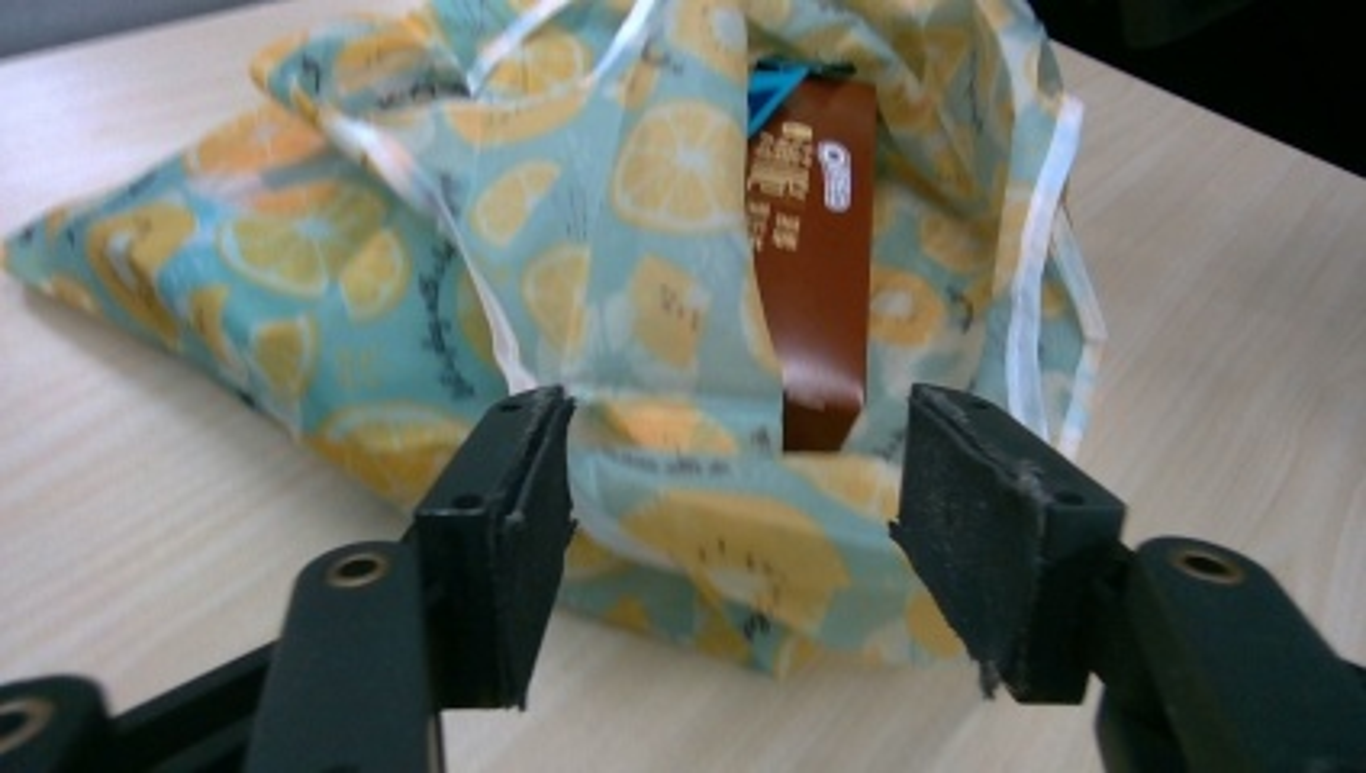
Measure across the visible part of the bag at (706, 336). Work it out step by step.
Physical size ≈ 34.3 cm
Edges: (143, 336), (1100, 336)
Apparent size = 1100 - 143 = 957 px
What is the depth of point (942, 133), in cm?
28.4
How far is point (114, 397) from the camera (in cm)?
22.3
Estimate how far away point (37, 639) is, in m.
0.18
